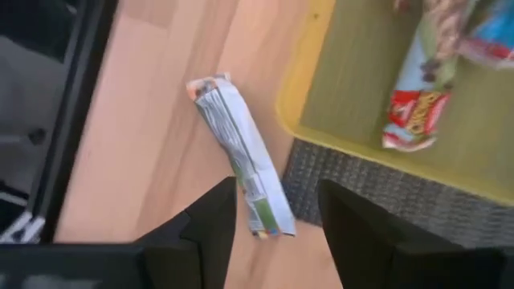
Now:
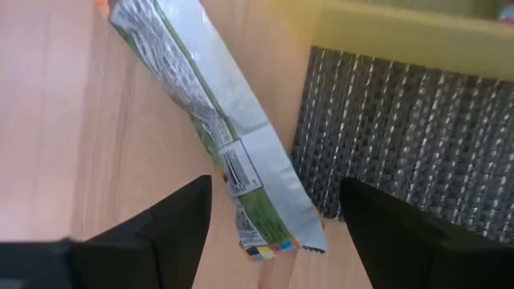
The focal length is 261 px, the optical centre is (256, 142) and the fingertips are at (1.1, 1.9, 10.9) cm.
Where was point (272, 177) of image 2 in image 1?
[272, 193]
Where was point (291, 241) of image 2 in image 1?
[276, 229]
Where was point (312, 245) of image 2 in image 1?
[288, 232]
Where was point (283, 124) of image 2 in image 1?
[279, 167]
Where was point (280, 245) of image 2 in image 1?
[271, 231]
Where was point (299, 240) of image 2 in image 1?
[281, 229]
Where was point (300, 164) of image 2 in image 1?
[286, 189]
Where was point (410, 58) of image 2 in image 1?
[343, 151]
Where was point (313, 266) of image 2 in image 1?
[288, 244]
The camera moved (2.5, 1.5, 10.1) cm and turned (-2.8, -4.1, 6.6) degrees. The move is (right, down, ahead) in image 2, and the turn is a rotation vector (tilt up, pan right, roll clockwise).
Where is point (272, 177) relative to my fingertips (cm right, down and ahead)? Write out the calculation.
In image 1: (272, 193)
Lens distortion: small
Corrected for the turn = (272, 193) rotated by (2.8, 4.1, -6.6) degrees = (296, 177)
Parallax in x = 296 - 272 = 24 px
Pixels from centre = 296 - 256 = 40 px
Depth = (focal length * move right - pixels from centre * move ahead) / parallax = (261 * 2.5 - 40 * 10.1) / 24 = (652.5 - 404) / 24 = 248.5 / 24 = 10.4 cm
Right of the camera = (x - centre x) * depth / focal length = (272 - 256) * 10.4 / 261 = 0.6 cm
Down from the camera = (y - centre y) * depth / focal length = (177 - 142) * 10.4 / 261 = 1.4 cm
From the fingertips = (right, down, depth) - fingertips = (0.6, 1.4, 10.4) - (1.1, 1.9, 10.9) = (-0.5, -0.5, -0.5) cm
Between the fingers? yes
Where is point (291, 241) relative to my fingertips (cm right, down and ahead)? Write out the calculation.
In image 1: (276, 229)
Lens distortion: small
Corrected for the turn = (276, 229) rotated by (2.8, 4.1, -6.6) degrees = (304, 212)
Parallax in y = 212 - 241 = -29 px
Pixels from centre = 212 - 142 = 70 px
Depth = (focal length * move down - pixels from centre * move ahead) / parallax = (261 * 1.5 - 70 * 10.1) / (-29) = (391.5 - 707) / (-29) = -315.5 / (-29) = 10.9 cm
Right of the camera = (x - centre x) * depth / focal length = (291 - 256) * 10.9 / 261 = 1.5 cm
Down from the camera = (y - centre y) * depth / focal length = (241 - 142) * 10.9 / 261 = 4.1 cm
From the fingertips = (right, down, depth) - fingertips = (1.5, 4.1, 10.9) - (1.1, 1.9, 10.9) = (0.4, 2.2, 0.0) cm
Between the fingers? no
